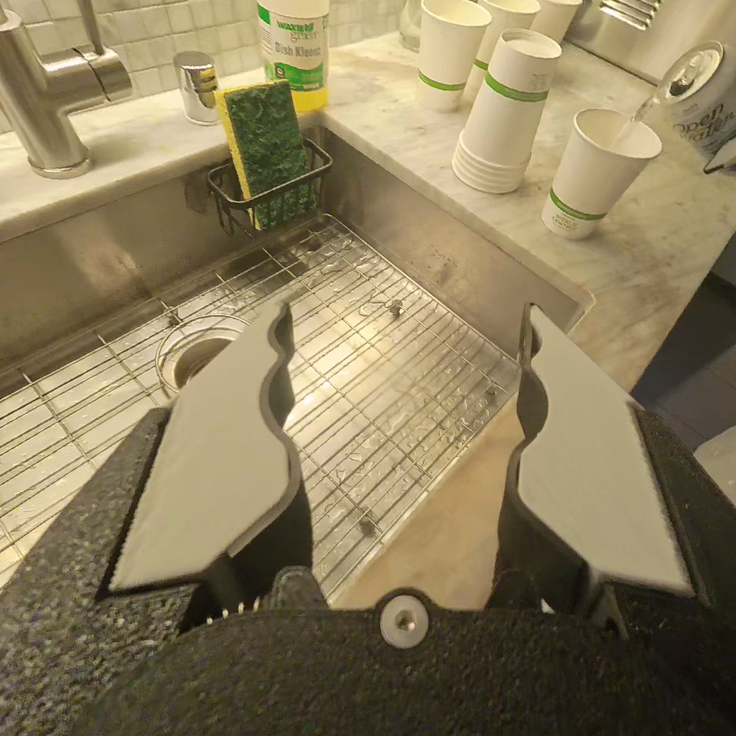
pixel (304,342) z distance from camera (m):
0.566
camera depth of pixel (182,63) (m):
0.457
estimated depth of pixel (189,158) (m):
0.474
closer: pixel (20,59) or pixel (255,454):
pixel (255,454)
pixel (61,663) camera range (m):
0.057
